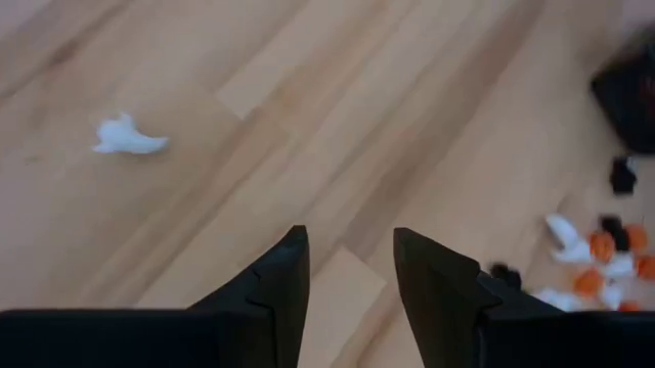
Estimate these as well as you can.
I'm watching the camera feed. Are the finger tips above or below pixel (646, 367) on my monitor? Above.
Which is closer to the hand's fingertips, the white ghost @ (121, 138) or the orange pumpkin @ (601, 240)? The white ghost.
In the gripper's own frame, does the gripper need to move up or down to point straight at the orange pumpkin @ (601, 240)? Down.
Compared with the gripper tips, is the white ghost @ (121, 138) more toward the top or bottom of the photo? Top.
